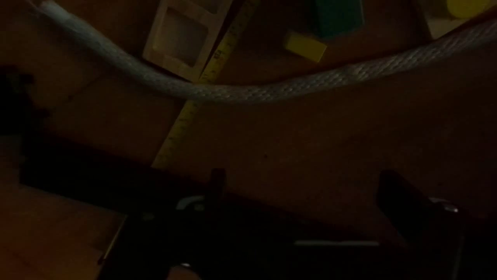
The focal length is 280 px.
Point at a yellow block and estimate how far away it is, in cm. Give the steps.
Location: (305, 47)
Edge pixels: (285, 37), (323, 54)
Apparent span = sqrt((323 - 285)^2 + (54 - 37)^2) = 42 px
Physical span ≈ 3.6 cm
Depth = focal length * physical span / apparent span = 280 * 3.6 / 42 = 24.0 cm
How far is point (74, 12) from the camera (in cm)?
25.2
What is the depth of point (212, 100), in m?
0.273
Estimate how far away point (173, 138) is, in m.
0.308
